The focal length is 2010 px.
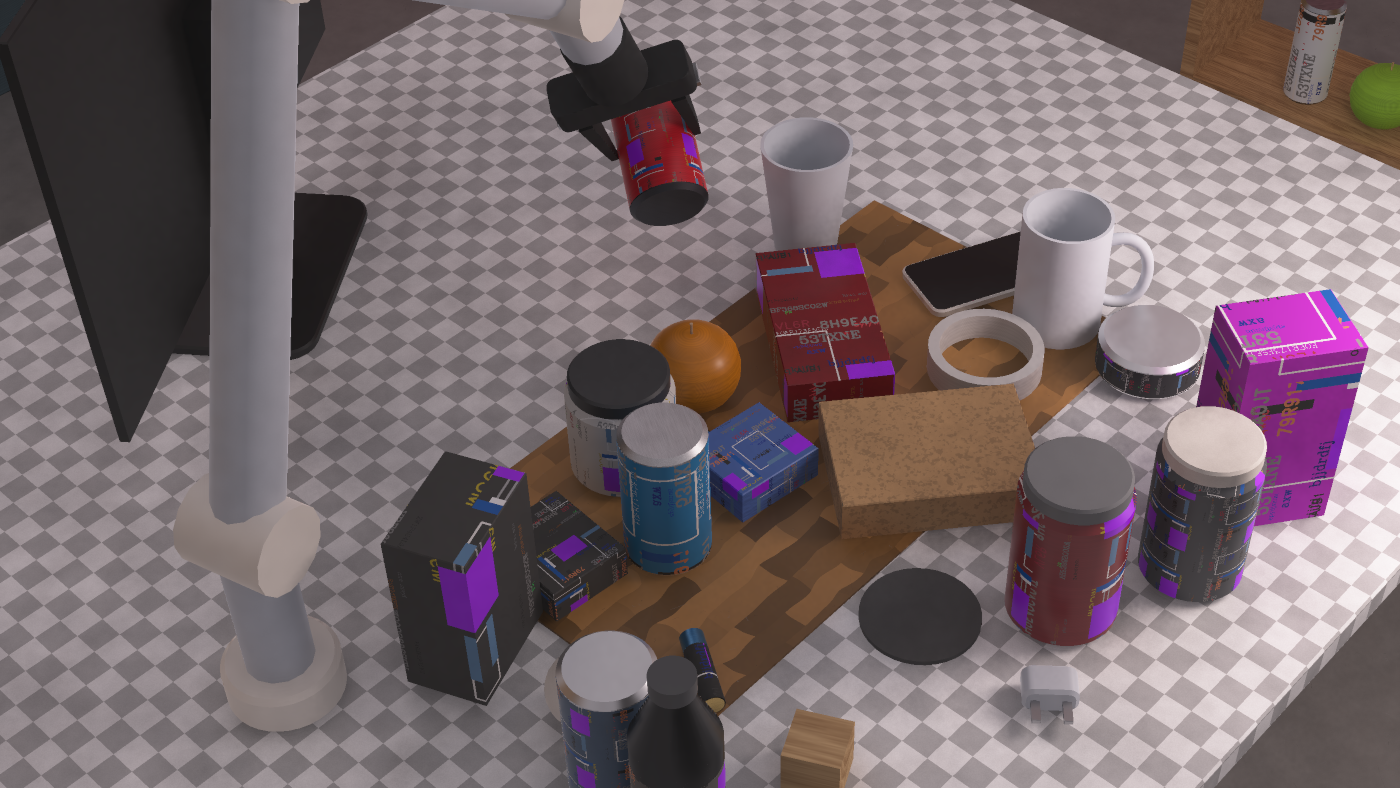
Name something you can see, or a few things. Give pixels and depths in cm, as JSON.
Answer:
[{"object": "box", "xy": [821, 328], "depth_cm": 163.3}, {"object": "can", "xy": [601, 705], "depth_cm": 125.9}]

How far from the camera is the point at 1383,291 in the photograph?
5.626ft

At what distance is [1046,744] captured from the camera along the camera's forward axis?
137.6 centimetres

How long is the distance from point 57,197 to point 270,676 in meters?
0.357

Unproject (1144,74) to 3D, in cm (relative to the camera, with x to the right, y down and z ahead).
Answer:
(43.4, -31.2, 196.3)

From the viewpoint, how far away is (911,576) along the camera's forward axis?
1486 mm

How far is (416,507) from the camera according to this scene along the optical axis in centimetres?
135.2

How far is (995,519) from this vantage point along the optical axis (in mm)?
1520

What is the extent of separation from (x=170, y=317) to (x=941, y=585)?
0.636 m

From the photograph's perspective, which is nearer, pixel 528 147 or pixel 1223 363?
pixel 1223 363

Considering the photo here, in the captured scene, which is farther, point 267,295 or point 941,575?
point 941,575

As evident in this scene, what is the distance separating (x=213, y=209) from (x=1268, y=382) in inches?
28.75

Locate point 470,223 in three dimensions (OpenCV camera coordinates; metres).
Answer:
(-0.208, -0.154, 1.819)

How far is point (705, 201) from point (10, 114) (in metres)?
1.739

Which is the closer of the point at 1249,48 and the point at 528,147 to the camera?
the point at 528,147

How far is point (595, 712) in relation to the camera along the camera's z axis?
1.260 m

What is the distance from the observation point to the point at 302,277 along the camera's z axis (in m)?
1.753

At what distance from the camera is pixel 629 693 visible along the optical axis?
1.263 metres
